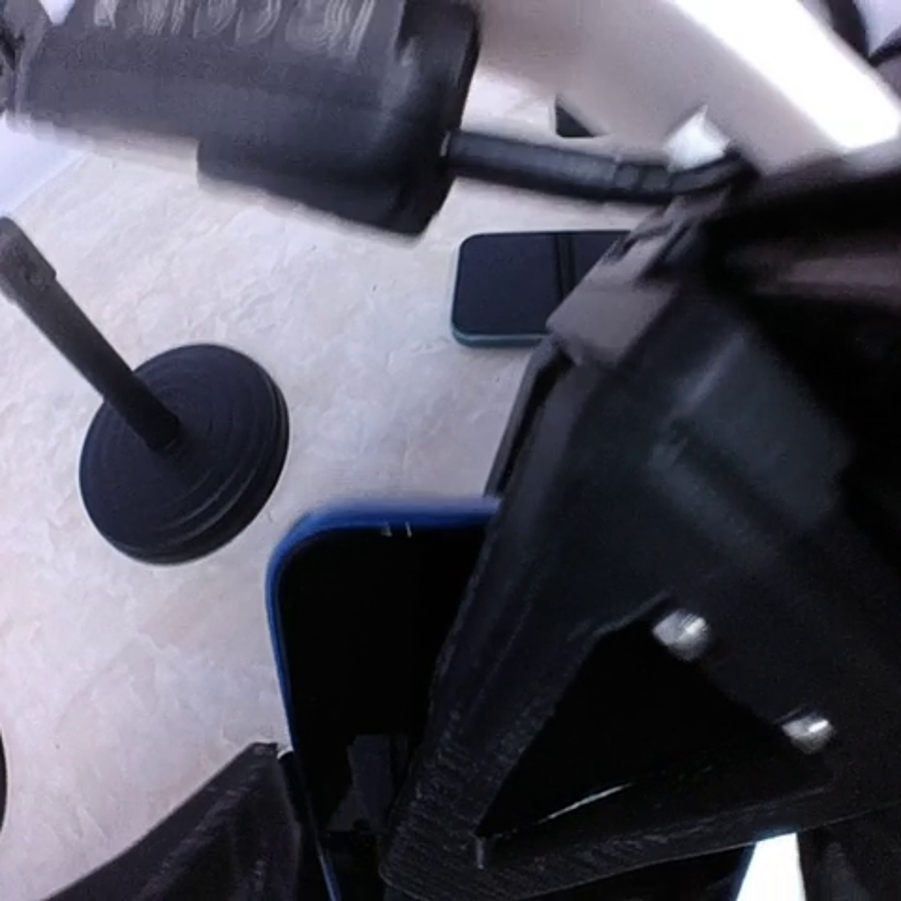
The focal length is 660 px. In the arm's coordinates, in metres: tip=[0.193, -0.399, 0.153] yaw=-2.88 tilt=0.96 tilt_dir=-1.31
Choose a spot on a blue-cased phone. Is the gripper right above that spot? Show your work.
Blue-cased phone: pixel (374, 697)
Spot straight below the gripper: (543, 779)
Gap right in the picture ≈ -0.021 m
Gap up in the picture ≈ 0.010 m
Picture right, in the arm's axes = (cos(yaw), sin(yaw)) = (cos(-2.88), sin(-2.88)) = (-0.966, -0.259)
Picture up, in the arm's axes = (-sin(yaw), cos(yaw)) = (0.259, -0.966)
Move = gap right * picture right + gap up * picture up = -0.021 * (-0.966, -0.259) + 0.010 * (0.259, -0.966) = (0.023, -0.004) m
New position = tip + move = (0.193, -0.399) + (0.023, -0.004) = (0.216, -0.403) m
Distance to move = sqrt(0.023^2 + (-0.004)^2) = 0.023 m
Lined up (within 0.02 m)? 0.023 >= 0.02, so no
